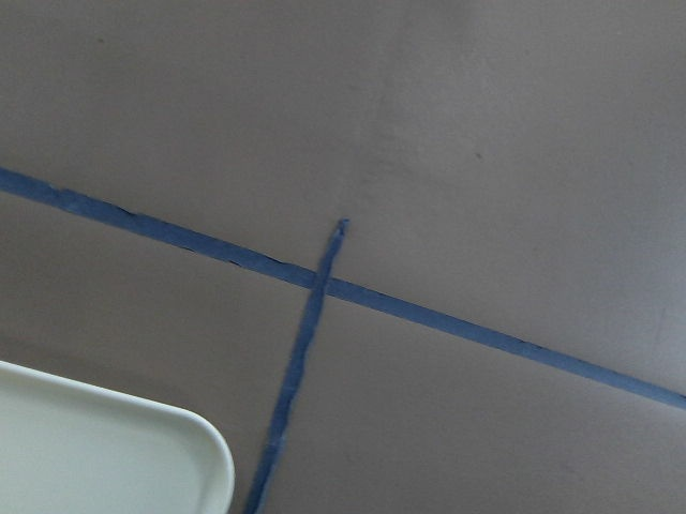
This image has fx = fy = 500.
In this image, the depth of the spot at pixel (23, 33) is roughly 23.1 cm.
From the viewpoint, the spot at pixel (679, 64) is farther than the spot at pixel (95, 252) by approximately 18.1 cm.
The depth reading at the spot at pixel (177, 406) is 23.1 cm.
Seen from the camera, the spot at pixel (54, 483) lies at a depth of 20.8 cm.
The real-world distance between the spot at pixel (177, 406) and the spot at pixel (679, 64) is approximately 45.8 cm.
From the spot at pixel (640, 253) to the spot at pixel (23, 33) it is 40.0 cm.
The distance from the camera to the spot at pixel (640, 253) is 36.1 cm.
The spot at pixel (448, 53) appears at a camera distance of 32.1 cm.
